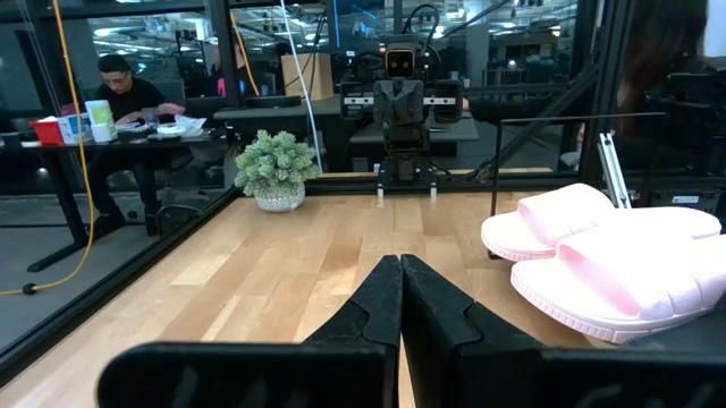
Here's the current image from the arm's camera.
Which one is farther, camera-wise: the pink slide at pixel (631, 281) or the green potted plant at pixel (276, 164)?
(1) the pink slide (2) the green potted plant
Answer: (2) the green potted plant
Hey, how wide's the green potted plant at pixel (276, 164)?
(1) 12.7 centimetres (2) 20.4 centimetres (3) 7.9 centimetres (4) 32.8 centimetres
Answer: (1) 12.7 centimetres
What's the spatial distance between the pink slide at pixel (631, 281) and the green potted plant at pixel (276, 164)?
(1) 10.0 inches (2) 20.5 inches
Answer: (2) 20.5 inches
